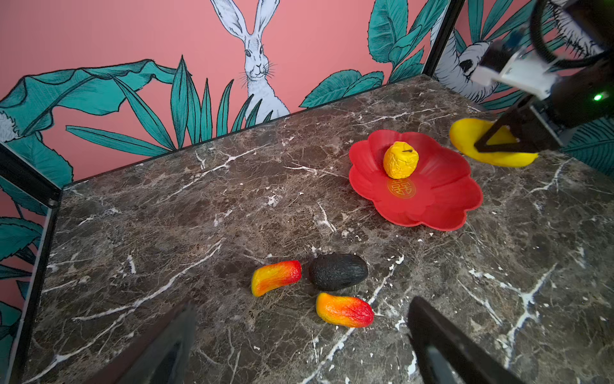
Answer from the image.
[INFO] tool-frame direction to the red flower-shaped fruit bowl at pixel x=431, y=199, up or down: down
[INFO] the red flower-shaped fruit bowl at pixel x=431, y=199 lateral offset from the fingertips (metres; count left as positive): -0.268
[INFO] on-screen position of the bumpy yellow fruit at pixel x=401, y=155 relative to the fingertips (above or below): above
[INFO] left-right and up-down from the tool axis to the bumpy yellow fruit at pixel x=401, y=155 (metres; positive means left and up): -0.208, -0.057
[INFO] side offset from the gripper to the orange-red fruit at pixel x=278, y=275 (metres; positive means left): 0.034
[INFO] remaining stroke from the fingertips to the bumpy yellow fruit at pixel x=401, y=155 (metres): 0.357
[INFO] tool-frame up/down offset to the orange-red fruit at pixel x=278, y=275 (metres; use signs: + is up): -0.173
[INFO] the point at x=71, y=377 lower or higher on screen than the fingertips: lower
